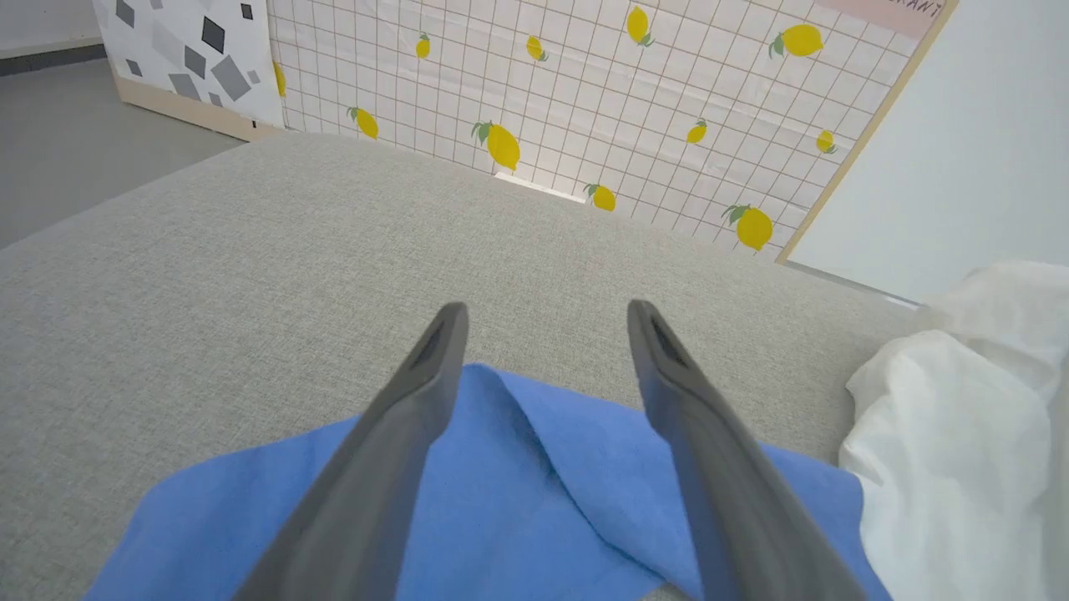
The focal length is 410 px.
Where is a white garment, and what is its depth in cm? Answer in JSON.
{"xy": [944, 452], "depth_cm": 21.6}
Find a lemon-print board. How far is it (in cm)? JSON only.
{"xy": [688, 111], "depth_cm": 81.0}
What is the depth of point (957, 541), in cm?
20.8
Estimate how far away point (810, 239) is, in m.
1.057
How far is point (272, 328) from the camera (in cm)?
23.2
